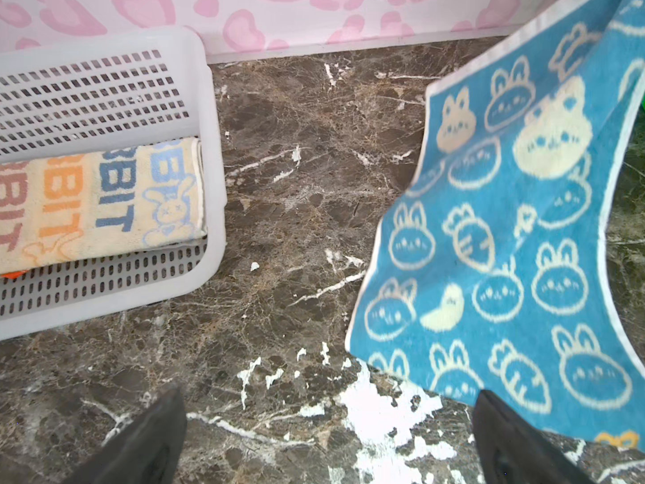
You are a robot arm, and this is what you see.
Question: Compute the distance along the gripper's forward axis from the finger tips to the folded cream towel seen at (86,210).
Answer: 25.0 centimeters

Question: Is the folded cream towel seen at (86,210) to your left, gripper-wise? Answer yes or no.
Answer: Yes

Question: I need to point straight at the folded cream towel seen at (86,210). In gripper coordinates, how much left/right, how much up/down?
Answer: Left by 26.1 centimeters and down by 3.7 centimeters

